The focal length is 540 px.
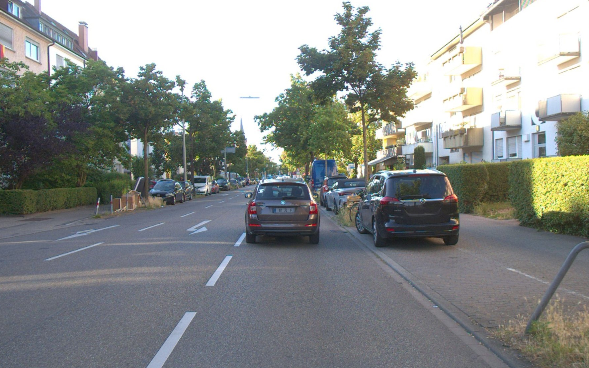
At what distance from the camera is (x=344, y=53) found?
1751 cm

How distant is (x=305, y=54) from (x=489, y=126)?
23384 mm

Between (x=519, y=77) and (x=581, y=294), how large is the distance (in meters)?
28.3

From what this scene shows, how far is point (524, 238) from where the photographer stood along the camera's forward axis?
12.3m

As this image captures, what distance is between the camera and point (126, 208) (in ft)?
92.5

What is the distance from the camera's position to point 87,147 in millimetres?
30600

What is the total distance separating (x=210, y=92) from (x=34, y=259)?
36.1 metres

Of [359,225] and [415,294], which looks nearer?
[415,294]

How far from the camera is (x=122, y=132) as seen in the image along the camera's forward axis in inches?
1297

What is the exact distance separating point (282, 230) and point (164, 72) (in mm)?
21568

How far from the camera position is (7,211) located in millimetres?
23253

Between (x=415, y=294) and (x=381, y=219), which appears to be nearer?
(x=415, y=294)

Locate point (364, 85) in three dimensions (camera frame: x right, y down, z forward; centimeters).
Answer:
(246, -328, 1874)

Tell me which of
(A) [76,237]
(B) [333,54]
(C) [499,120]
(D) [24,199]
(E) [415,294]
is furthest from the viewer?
(C) [499,120]

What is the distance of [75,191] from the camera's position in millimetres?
28676

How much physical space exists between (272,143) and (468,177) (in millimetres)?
43663

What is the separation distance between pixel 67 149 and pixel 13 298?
19372 millimetres

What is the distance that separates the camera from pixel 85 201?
1197 inches

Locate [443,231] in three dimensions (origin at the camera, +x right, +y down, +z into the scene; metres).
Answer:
(3.11, 0.95, 11.16)

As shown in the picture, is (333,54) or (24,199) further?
(24,199)

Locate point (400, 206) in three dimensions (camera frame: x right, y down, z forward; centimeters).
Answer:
(222, 45, 1119)

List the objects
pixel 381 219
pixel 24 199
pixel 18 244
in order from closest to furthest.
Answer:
pixel 381 219, pixel 18 244, pixel 24 199

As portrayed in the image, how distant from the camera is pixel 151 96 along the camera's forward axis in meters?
31.0
